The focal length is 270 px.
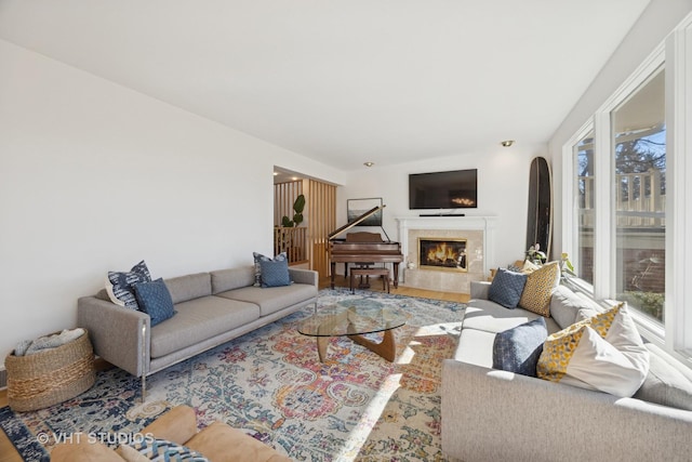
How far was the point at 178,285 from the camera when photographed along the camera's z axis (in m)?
2.81

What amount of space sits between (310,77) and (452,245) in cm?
407

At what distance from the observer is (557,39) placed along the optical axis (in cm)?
196

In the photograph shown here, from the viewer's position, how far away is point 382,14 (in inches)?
67.8

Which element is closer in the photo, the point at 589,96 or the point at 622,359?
the point at 622,359

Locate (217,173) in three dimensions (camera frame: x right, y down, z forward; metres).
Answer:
(-1.66, -0.74, 3.55)

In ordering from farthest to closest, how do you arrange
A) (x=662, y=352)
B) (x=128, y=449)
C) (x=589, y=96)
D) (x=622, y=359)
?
(x=589, y=96), (x=662, y=352), (x=622, y=359), (x=128, y=449)

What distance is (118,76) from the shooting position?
2.45m

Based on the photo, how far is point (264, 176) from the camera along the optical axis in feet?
13.9

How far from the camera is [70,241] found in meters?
2.33

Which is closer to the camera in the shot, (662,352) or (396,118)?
(662,352)

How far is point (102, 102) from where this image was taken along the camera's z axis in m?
2.50

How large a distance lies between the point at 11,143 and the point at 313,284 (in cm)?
294

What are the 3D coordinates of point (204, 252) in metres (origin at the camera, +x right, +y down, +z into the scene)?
(-1.76, 0.27, 3.42)

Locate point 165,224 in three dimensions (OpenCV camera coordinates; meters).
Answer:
(-1.97, -0.07, 3.00)

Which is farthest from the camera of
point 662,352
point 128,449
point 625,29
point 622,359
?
point 625,29

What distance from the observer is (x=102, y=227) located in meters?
2.51

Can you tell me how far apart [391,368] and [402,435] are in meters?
0.75

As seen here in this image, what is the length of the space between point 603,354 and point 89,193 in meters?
3.66

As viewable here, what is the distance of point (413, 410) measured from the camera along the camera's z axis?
5.95 ft

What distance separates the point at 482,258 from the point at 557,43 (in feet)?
12.0

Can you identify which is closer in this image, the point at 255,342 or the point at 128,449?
the point at 128,449

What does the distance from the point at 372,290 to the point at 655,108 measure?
4235 mm
